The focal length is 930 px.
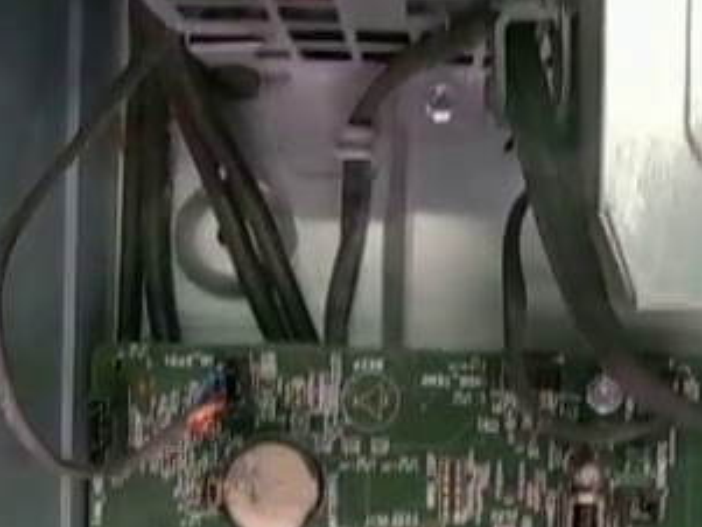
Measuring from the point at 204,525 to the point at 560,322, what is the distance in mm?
92

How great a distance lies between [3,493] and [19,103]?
7.2 cm

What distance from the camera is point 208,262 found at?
22.3 cm

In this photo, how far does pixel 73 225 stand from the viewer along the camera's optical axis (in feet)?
0.67

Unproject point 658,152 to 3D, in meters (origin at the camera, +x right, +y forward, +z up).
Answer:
(0.040, 0.118, 0.014)

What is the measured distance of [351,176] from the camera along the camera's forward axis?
0.22 metres

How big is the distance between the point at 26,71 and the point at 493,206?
0.10 m

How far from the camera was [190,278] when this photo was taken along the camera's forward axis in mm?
224

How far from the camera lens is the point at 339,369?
8.02 inches

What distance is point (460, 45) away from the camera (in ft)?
0.60

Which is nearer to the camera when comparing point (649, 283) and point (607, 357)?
point (649, 283)

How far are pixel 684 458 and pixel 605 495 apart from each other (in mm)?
21

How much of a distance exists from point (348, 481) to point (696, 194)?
11.2 cm

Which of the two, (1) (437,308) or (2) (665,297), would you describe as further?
(1) (437,308)

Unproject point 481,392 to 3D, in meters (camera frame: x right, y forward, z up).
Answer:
(0.029, 0.200, -0.028)

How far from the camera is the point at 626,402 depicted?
0.646 ft

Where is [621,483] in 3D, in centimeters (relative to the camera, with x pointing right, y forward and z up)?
(5.9, 19.4, -4.8)

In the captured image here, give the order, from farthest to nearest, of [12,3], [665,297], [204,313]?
[204,313]
[12,3]
[665,297]

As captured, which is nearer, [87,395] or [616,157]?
[616,157]

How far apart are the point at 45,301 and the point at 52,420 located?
24mm

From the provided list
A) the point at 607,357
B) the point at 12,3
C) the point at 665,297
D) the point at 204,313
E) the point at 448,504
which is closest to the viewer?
the point at 665,297

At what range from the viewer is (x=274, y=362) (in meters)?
0.20

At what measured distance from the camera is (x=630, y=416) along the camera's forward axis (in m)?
0.20
